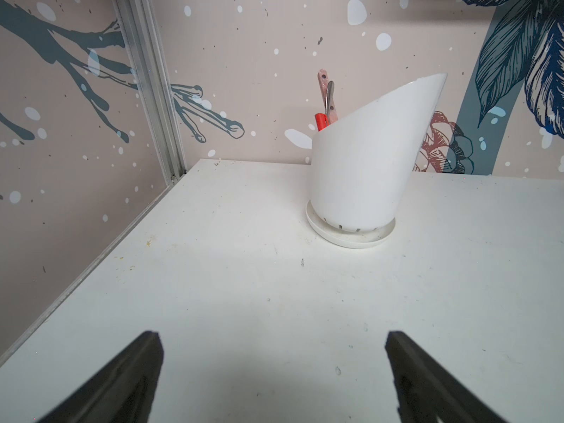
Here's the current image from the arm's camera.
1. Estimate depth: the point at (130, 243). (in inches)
11.9 in
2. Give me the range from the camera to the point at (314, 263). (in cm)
27.6 cm
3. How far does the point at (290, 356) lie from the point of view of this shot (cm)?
19.9 cm
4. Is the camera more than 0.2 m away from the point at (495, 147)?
Yes
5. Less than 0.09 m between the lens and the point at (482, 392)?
No
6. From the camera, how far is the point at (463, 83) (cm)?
40.4 cm
